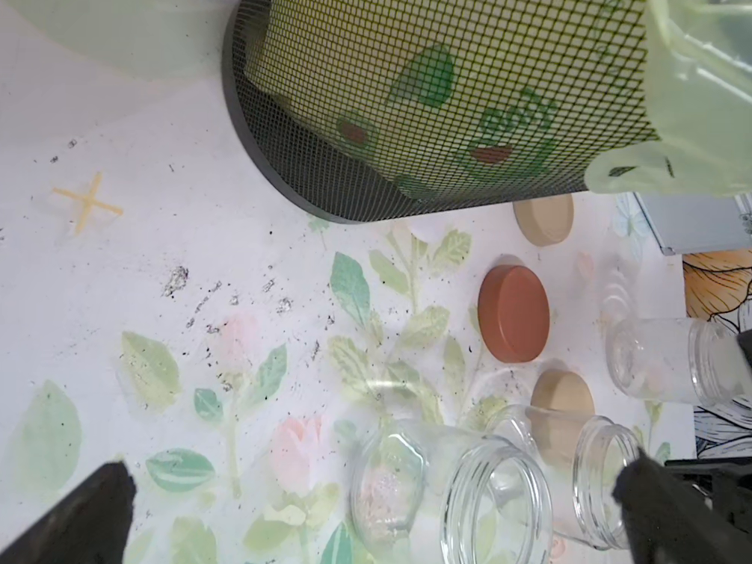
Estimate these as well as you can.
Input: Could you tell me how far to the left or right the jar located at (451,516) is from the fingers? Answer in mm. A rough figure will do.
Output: Right 37 mm
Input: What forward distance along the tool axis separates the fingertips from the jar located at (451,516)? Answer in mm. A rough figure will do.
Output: 112 mm
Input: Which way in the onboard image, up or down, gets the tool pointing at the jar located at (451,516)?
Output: Down
